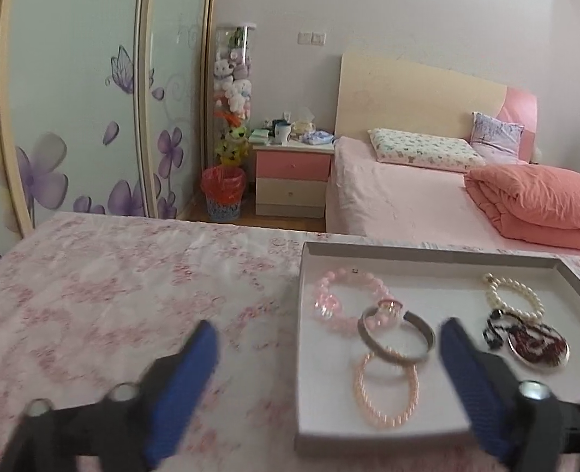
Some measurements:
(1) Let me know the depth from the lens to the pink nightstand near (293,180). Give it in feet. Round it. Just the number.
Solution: 6
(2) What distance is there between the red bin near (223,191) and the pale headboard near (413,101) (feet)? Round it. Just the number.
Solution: 4
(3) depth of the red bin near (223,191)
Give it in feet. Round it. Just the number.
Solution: 6
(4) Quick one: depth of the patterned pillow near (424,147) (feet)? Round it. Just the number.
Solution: 6
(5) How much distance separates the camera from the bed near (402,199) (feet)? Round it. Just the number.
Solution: 4
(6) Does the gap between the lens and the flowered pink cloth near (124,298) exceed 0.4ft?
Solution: yes
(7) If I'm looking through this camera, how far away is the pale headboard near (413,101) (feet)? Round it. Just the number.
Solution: 6
